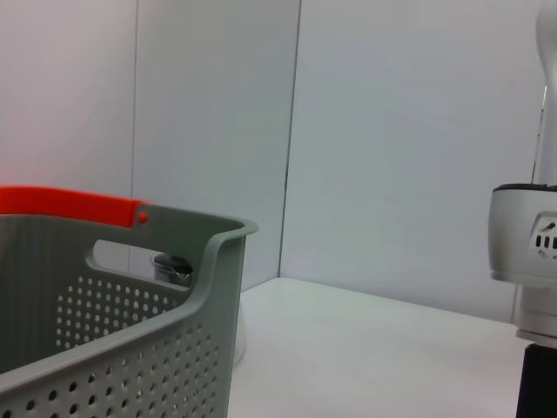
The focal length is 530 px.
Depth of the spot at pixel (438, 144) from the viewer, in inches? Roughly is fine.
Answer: 33 inches.
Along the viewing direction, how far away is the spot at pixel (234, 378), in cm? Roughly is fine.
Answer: 55 centimetres.
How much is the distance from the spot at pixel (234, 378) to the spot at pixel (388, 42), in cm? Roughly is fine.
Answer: 58 centimetres.
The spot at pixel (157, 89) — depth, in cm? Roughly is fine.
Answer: 62 centimetres.
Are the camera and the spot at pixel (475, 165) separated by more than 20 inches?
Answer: Yes.
